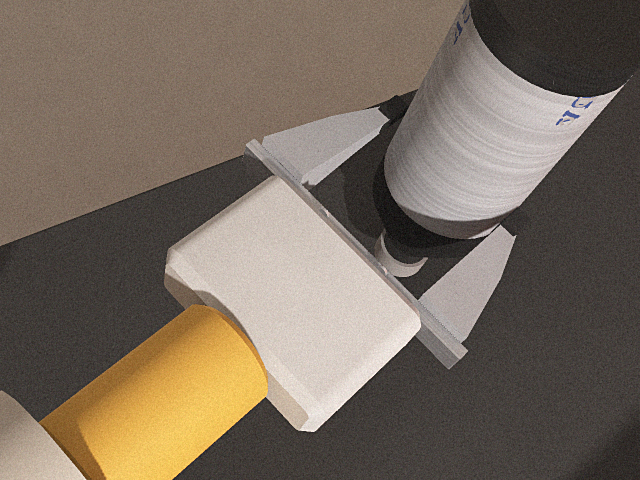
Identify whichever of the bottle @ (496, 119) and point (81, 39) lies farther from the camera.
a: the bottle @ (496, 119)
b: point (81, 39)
b
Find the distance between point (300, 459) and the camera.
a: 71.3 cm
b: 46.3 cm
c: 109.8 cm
b
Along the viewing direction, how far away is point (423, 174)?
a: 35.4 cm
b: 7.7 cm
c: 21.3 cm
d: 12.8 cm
a
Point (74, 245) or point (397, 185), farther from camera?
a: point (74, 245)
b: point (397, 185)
a
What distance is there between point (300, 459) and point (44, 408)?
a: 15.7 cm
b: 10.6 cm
a
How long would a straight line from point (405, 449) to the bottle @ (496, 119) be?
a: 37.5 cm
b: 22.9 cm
b
